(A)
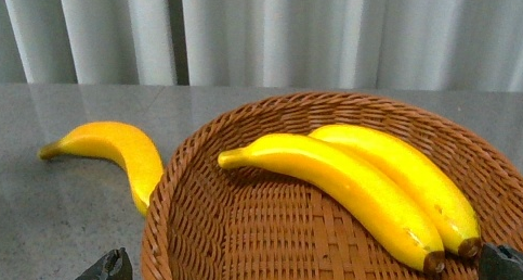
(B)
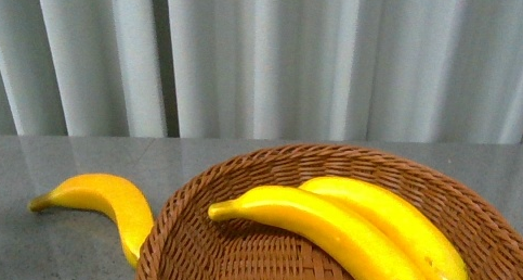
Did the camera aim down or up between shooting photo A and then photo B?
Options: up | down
up
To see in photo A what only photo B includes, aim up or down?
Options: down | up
up
